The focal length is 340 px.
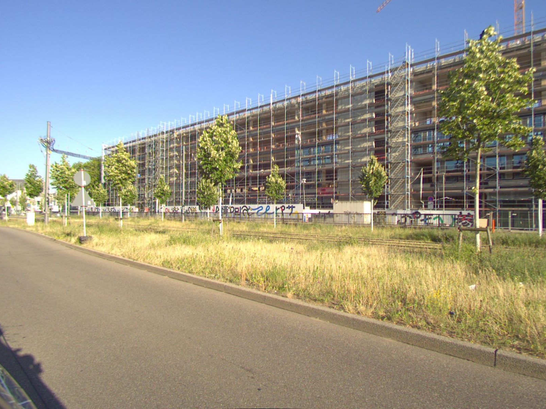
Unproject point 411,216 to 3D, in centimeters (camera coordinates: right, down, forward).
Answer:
(1628, 133, 4032)

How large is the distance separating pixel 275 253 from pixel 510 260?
19.1 feet

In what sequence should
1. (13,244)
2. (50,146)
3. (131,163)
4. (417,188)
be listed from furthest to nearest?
(417,188) → (50,146) → (131,163) → (13,244)

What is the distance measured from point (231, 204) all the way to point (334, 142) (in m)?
24.7

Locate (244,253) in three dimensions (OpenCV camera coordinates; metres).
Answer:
(-0.94, 1.55, 11.14)

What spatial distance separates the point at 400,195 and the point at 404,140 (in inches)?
280

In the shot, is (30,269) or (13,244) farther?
(13,244)

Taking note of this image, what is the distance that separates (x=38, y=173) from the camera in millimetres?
35444

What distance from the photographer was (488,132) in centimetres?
865

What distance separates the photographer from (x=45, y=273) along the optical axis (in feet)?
26.3

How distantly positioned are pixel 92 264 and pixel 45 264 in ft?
4.06

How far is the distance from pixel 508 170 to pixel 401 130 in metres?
12.2

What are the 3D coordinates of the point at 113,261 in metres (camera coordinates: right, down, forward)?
(-4.42, 1.55, 9.38)

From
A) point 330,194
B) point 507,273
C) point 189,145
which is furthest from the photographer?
point 189,145

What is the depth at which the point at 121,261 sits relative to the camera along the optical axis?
29.5ft

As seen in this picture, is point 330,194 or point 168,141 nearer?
point 330,194

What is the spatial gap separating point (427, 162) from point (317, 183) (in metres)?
15.4

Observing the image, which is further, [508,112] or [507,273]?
[508,112]

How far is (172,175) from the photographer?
77610mm

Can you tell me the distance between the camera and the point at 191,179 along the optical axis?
7567 cm

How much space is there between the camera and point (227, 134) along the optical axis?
15.5 meters

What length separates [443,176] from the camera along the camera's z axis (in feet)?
122

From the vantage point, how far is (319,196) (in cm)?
5180
